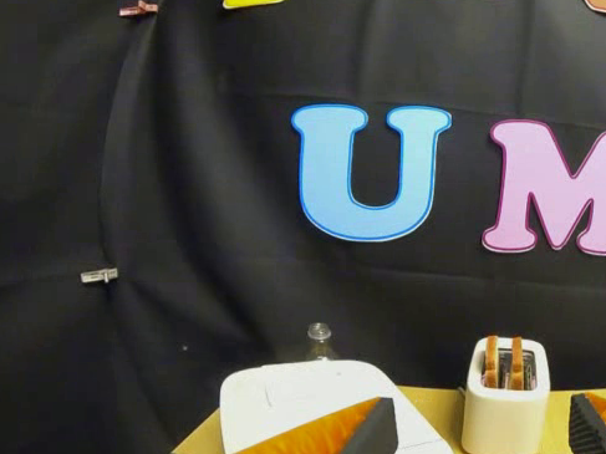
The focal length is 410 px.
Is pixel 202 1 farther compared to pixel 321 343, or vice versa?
pixel 202 1

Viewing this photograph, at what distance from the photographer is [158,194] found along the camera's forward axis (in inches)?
37.57

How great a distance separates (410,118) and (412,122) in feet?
0.035

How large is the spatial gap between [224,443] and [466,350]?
22.54 inches

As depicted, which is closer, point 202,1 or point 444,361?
point 444,361

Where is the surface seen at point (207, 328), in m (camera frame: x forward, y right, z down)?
(0.954, -0.257, 0.274)

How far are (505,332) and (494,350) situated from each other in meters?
0.255

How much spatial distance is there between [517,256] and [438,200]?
20.8cm

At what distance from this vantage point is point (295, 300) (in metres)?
0.875

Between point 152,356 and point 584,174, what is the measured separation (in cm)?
113.2

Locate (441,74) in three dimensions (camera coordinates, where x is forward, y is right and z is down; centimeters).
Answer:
(73.8, 26.2, -36.5)

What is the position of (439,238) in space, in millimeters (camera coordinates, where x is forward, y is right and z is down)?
(768, 275, 26)

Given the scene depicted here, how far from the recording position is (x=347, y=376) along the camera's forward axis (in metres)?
0.555

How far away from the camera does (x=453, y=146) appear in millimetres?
742

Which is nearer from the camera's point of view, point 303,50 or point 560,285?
point 560,285

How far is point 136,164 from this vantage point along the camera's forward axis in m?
0.951

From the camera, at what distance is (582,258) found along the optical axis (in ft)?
2.139

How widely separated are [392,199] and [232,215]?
1.180 feet

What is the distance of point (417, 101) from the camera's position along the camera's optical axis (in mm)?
764

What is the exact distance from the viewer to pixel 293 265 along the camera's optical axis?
0.876 meters

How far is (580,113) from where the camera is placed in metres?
0.614
